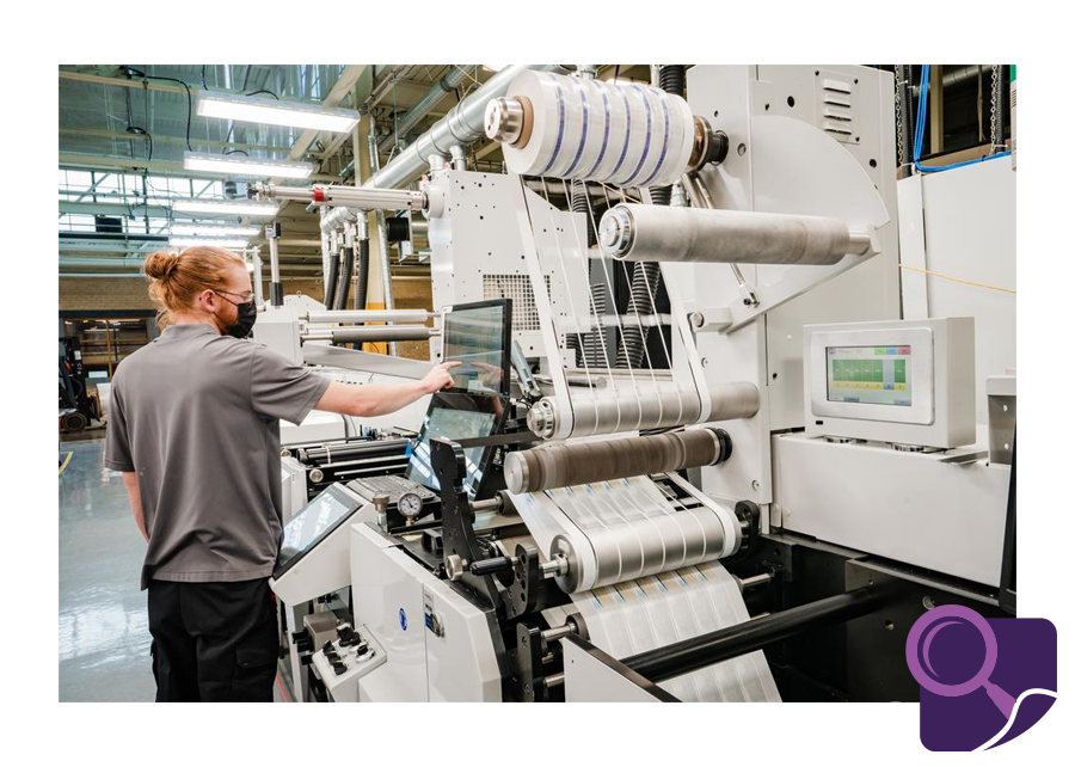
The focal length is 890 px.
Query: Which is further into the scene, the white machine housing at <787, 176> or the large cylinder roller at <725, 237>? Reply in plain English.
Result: Of the white machine housing at <787, 176> and the large cylinder roller at <725, 237>, the more distant from the viewpoint is the white machine housing.
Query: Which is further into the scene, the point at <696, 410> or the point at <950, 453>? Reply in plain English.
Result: Of the point at <696, 410> and the point at <950, 453>, the more distant from the viewpoint is the point at <696, 410>.
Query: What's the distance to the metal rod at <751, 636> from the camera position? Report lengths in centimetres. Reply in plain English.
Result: Relative to the camera, the metal rod at <751, 636> sits at a depth of 177 centimetres.
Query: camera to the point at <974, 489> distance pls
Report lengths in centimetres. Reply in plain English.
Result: Judging by eye, the point at <974, 489> is 169 centimetres from the camera.
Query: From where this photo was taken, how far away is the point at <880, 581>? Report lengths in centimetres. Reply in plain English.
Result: The point at <880, 581> is at a depth of 184 centimetres.
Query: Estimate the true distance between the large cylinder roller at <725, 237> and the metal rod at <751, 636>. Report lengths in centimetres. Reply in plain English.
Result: Taking depth into account, the large cylinder roller at <725, 237> and the metal rod at <751, 636> are 79 centimetres apart.
